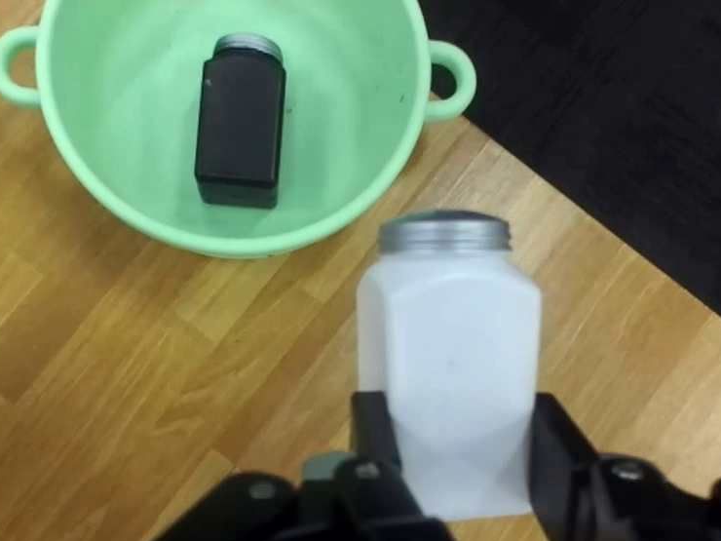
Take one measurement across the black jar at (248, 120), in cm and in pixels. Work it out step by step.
True size ≈ 3.5 cm
Opposite edges: (199, 117), (282, 123)
Size in pixels = √((282 - 199)² + (123 - 117)²) = 83 px
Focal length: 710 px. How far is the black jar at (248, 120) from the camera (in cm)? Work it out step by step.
Distance = focal length × true size / size in pixels = 710 × 3.5 / 83 = 29.9 cm
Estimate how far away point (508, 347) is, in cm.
15.5
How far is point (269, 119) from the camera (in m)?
0.300
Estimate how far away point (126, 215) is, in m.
0.274
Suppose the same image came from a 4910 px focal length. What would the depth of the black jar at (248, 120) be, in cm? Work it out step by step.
Distance = focal length × true size / size in pixels = 4910 × 3.5 / 83 = 207.0 cm
